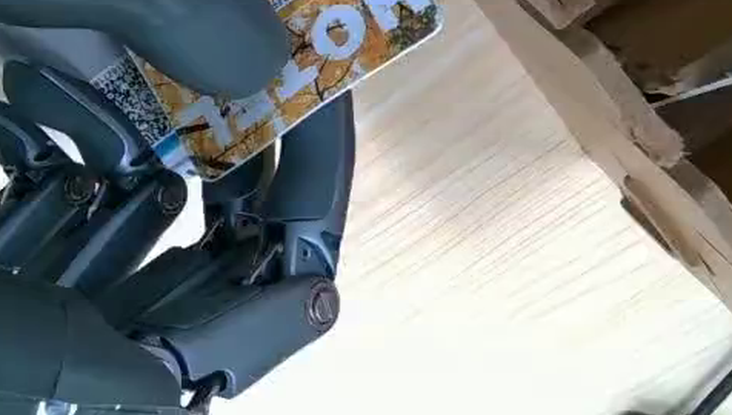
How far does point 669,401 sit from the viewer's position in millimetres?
319

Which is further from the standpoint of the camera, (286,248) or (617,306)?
(617,306)

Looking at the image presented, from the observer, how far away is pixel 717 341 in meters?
0.301

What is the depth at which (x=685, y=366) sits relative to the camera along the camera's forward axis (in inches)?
12.06

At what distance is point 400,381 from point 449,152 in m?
0.103

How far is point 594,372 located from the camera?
0.294 meters

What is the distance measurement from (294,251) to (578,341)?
0.182 m

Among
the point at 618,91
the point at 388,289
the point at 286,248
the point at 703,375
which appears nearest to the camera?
the point at 618,91

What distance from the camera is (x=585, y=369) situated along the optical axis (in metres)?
0.291

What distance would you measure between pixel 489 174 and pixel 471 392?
10.6 cm

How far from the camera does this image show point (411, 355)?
0.261m

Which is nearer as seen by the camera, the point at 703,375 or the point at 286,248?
the point at 286,248

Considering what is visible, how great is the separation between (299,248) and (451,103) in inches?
3.48

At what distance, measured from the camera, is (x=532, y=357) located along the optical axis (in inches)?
10.95

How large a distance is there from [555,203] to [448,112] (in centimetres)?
5.6

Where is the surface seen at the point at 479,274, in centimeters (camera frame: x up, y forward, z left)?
(-2.3, 24.5, -3.9)

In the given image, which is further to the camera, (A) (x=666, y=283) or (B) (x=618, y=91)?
(A) (x=666, y=283)

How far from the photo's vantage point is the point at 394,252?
0.751 feet

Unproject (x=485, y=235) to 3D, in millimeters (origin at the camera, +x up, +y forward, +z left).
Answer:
(-9, 234, -39)

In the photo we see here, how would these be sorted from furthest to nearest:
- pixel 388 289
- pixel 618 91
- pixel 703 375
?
pixel 703 375
pixel 388 289
pixel 618 91

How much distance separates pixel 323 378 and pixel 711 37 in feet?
0.622

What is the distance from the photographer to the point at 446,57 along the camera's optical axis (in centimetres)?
19.2

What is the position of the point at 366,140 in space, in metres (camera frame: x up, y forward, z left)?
(0.020, 0.201, 0.000)
